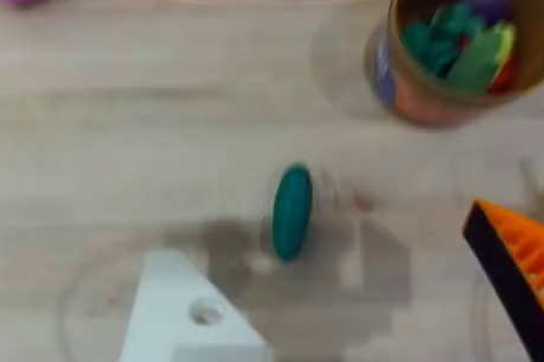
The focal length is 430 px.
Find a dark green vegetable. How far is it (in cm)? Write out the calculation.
Position in the image: (290, 213)
Edge pixels: (283, 260), (299, 163)
Size in the image = √((299 - 283)² + (260 - 163)²) = 98 px
Actual size ≈ 8.8 cm
Distance from the camera = focal length × actual size / size in the image = 430 × 8.8 / 98 = 38.6 cm
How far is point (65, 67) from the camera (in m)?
0.465
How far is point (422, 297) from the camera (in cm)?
41.5
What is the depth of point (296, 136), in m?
0.453
